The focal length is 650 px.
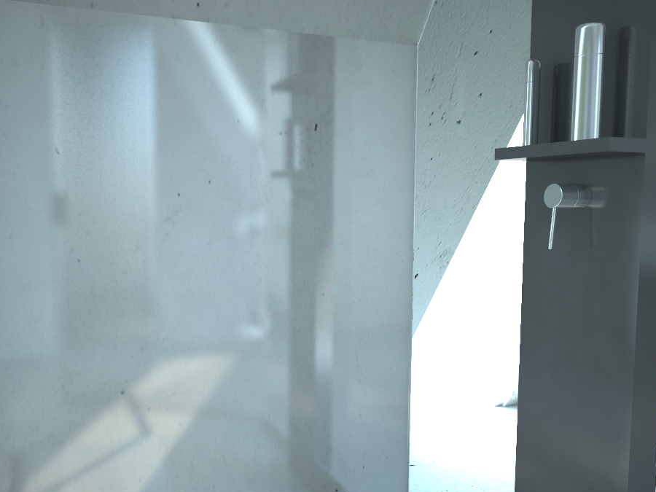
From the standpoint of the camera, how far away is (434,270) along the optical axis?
1564 millimetres

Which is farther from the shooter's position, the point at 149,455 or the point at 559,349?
the point at 149,455

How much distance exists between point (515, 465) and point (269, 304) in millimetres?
634

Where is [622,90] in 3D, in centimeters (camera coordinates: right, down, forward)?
(44, -23, 98)

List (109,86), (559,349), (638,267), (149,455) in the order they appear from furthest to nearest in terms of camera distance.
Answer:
(149,455) → (109,86) → (559,349) → (638,267)

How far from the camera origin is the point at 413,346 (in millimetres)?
1657

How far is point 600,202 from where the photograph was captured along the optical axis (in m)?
1.02

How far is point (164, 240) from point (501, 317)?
0.73m

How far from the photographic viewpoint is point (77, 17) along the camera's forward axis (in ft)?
4.26

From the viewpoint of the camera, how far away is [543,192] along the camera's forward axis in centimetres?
114

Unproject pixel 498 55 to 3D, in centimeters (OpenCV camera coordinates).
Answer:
(35, -39, 133)

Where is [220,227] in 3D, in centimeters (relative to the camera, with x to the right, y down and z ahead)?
(-24, -4, 145)

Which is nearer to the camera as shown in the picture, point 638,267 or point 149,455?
point 638,267

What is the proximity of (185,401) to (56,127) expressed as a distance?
0.65 m

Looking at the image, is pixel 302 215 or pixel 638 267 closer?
pixel 638 267

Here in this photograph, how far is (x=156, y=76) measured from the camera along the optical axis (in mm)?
1367

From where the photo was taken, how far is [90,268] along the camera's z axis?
52.8 inches

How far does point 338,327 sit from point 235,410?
0.31 meters

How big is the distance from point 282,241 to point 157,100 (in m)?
0.42

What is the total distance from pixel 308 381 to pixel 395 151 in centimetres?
60

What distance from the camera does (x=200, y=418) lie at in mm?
1459

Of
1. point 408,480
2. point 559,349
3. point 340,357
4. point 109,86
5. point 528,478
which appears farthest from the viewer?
point 408,480

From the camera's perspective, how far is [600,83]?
98 cm
